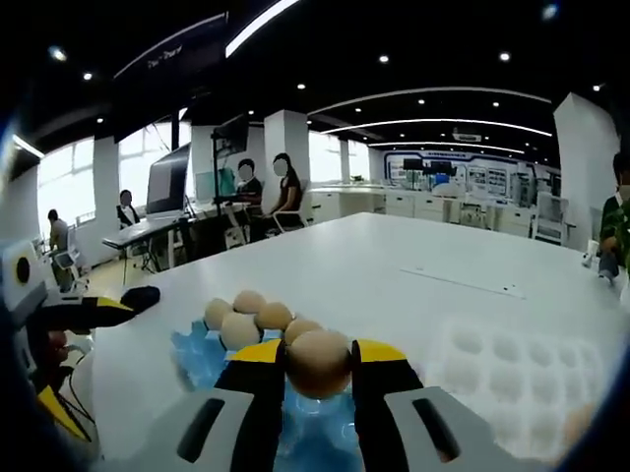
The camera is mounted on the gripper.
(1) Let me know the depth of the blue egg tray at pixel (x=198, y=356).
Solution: 17.0 cm
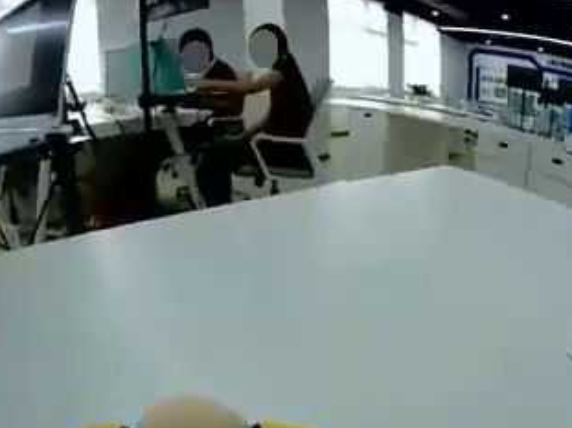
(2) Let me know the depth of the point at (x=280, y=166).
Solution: 206.6 cm
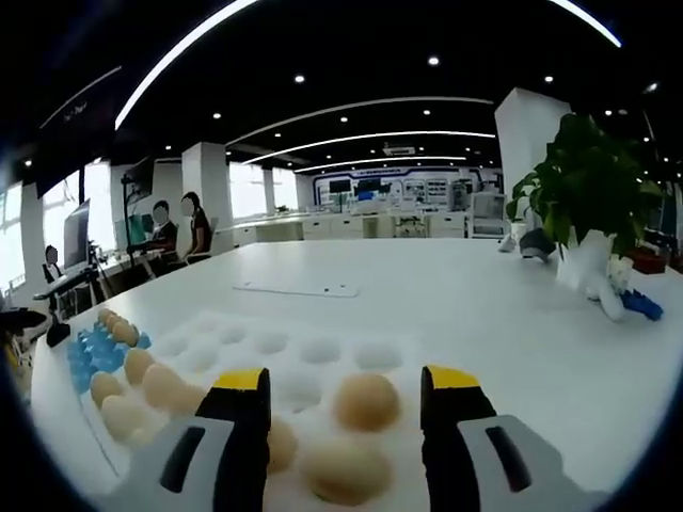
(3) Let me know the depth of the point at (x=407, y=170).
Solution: 549.0 cm
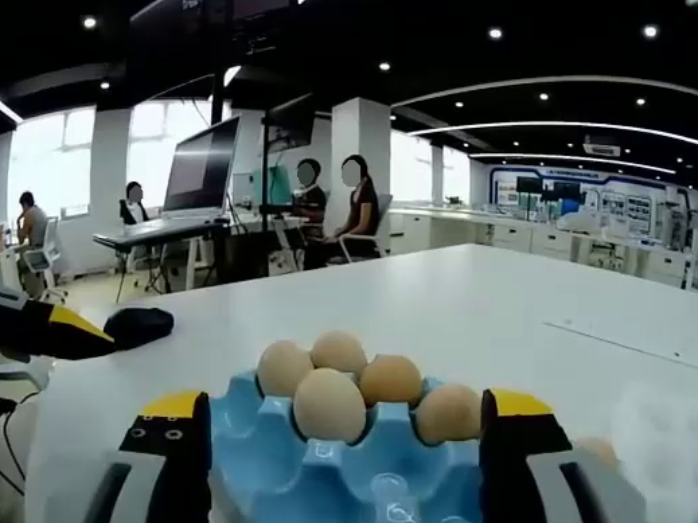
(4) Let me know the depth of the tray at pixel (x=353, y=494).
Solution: 9.4 cm
